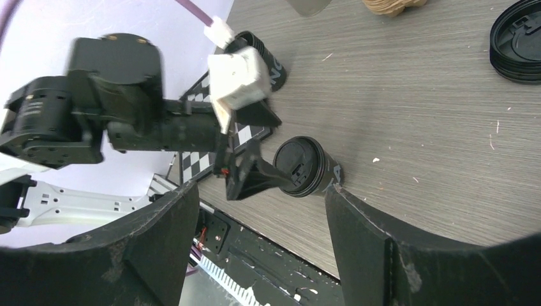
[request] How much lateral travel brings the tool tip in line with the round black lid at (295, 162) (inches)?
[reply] 1.7 right
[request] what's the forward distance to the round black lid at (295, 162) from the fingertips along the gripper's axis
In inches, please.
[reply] 6.5
